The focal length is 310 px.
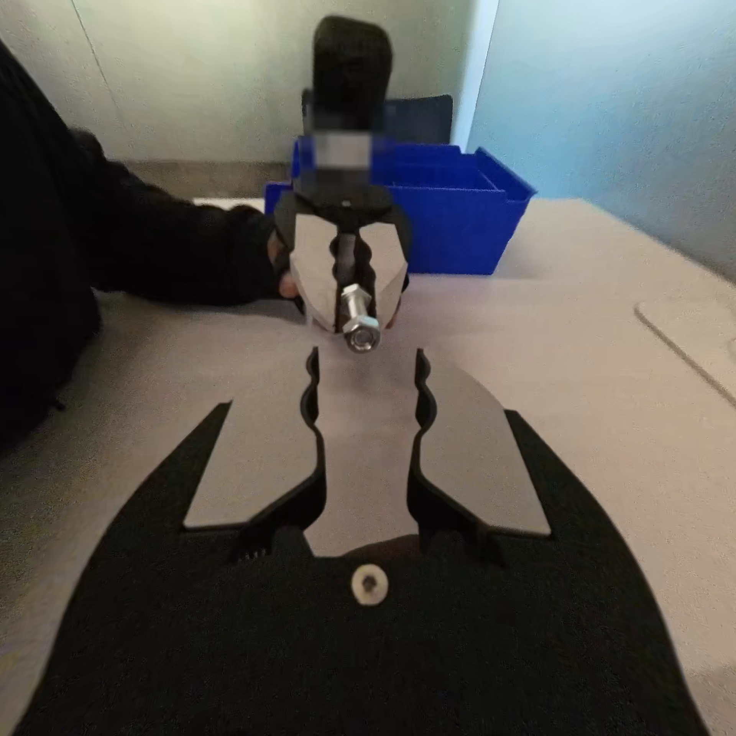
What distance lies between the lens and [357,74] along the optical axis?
0.175 metres

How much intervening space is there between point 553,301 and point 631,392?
0.450ft

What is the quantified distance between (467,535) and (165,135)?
1479 mm

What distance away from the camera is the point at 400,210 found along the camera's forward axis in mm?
232

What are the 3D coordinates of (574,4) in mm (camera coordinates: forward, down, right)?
(636, -748, 426)

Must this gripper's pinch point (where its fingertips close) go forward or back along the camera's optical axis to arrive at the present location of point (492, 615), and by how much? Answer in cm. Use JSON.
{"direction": "back", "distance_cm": 9.8}

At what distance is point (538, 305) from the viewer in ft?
1.166

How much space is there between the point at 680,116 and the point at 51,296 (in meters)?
0.811

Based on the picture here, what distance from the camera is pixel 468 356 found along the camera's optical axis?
29.3 cm

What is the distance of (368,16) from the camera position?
3.065 feet

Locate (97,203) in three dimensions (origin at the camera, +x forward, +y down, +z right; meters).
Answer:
(0.285, -0.152, -0.250)

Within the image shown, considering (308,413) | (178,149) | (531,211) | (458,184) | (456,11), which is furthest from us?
(178,149)

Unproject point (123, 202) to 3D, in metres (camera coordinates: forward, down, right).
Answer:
(0.300, -0.160, -0.238)

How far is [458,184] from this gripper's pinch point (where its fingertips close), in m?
0.466

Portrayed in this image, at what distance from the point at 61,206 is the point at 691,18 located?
2.708 ft

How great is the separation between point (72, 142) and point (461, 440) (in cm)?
39.2

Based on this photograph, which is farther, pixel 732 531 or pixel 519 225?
pixel 519 225

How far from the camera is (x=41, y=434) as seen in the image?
221mm

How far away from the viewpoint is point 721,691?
0.142 metres

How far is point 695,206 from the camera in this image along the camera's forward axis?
1.497 feet

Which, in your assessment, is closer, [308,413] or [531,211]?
[308,413]

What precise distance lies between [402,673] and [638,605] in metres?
0.040

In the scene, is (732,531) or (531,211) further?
(531,211)

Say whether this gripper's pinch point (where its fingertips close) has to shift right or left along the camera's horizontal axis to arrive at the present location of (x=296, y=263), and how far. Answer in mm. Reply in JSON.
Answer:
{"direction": "left", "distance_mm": 41}

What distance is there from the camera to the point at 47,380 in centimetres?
22.5

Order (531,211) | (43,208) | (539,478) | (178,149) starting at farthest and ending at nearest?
(178,149) > (531,211) > (43,208) > (539,478)

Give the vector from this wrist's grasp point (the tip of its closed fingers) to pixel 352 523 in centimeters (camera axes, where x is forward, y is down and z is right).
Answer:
(4.3, 10.5, -0.9)
